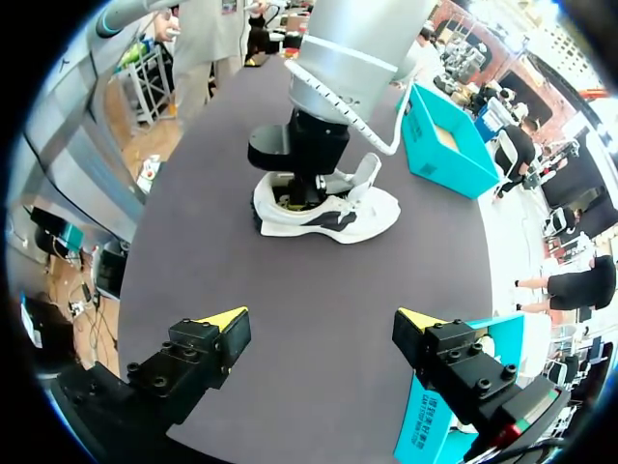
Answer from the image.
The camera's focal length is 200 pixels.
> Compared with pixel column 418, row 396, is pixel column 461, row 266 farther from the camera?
yes
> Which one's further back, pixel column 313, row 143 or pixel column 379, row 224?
pixel column 379, row 224
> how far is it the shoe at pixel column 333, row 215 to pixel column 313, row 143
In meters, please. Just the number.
0.143
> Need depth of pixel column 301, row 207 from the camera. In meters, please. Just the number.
0.326
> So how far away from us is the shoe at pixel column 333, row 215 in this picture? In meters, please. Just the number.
0.332
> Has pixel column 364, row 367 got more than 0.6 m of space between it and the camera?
no
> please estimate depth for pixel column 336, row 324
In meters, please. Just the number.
0.347
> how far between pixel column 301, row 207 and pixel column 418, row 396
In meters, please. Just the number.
0.446
